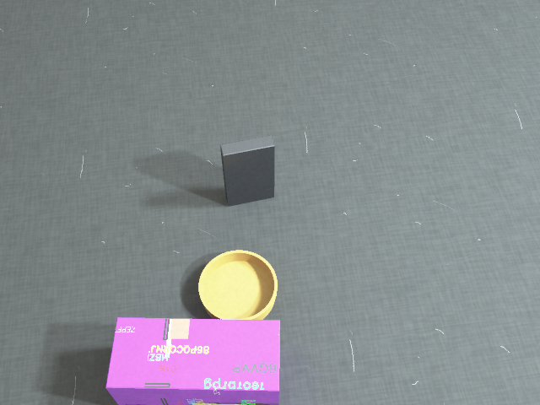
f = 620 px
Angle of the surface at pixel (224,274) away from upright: 90 deg
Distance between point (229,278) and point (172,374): 6 inches
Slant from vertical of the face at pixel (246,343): 90 deg
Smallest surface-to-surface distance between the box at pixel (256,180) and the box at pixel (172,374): 7 inches
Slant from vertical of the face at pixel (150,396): 0 deg
